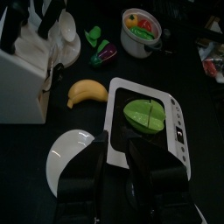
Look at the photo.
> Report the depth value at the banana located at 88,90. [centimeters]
28.9 cm
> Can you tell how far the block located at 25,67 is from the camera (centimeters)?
17.7 cm
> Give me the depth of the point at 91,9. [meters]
0.439 m
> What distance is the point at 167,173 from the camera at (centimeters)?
7.2 cm
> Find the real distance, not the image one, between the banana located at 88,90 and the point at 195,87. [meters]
0.303 m
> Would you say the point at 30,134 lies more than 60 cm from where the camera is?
no
